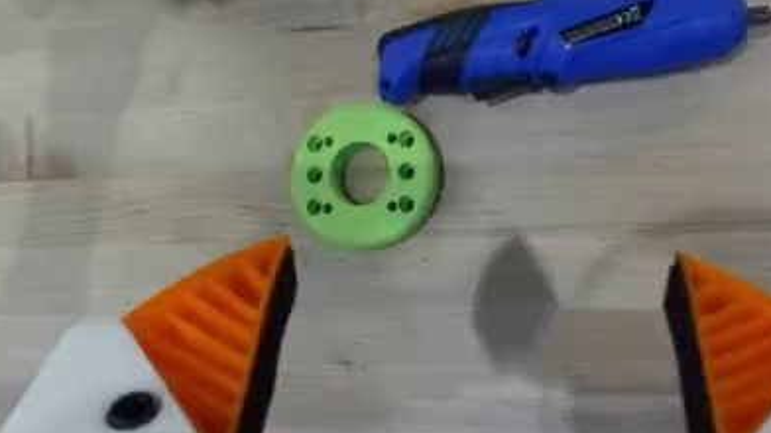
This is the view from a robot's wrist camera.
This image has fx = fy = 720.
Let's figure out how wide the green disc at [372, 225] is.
It's about 3.6 inches across.
